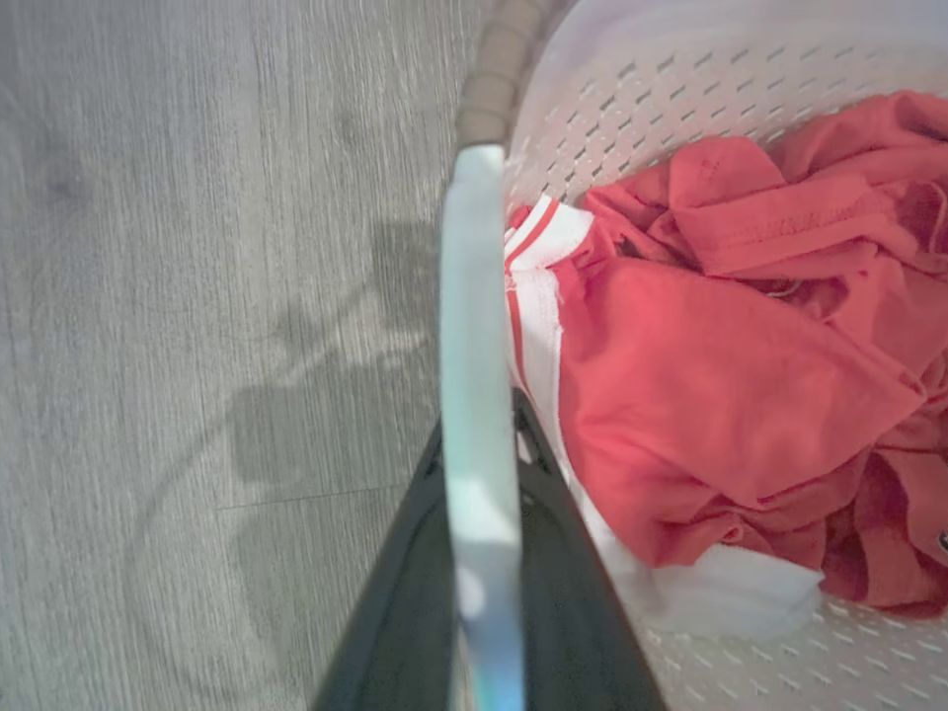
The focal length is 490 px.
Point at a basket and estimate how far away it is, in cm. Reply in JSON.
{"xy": [611, 80], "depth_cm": 13.7}
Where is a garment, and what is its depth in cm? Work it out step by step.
Pixel: (787, 378)
Opposite edges: (748, 548), (830, 115)
Span in pixels = sqrt((830 - 748)^2 + (548 - 115)^2) = 441 px
Physical span: about 17.3 cm
Distance = focal length * physical span / span in pixels = 490 * 17.3 / 441 = 19.2 cm
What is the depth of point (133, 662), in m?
0.228
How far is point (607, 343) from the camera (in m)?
0.185
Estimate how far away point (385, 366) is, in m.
0.242
